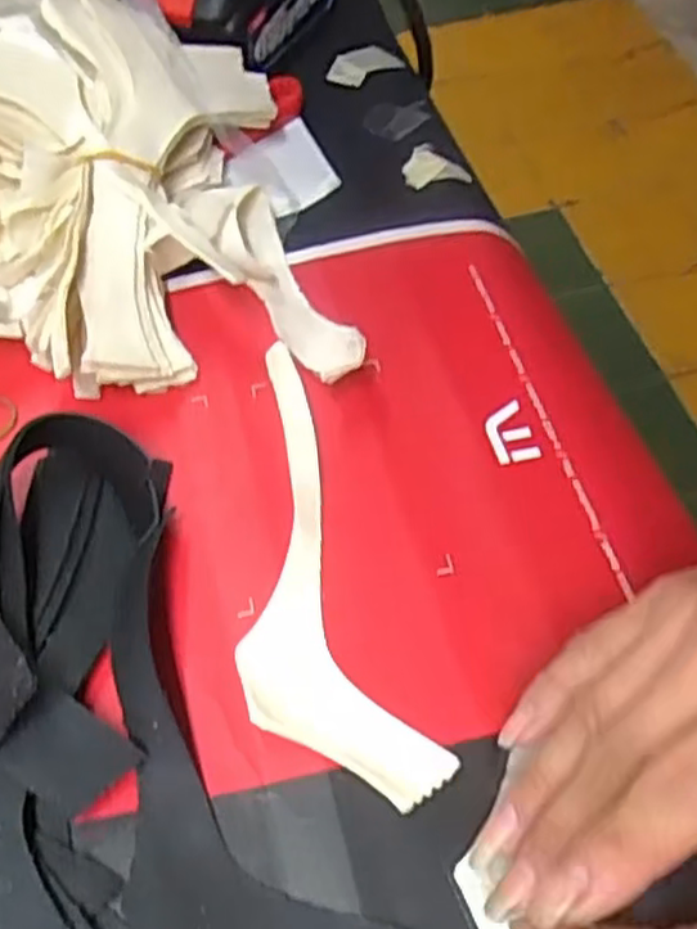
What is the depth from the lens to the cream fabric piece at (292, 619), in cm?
30.7
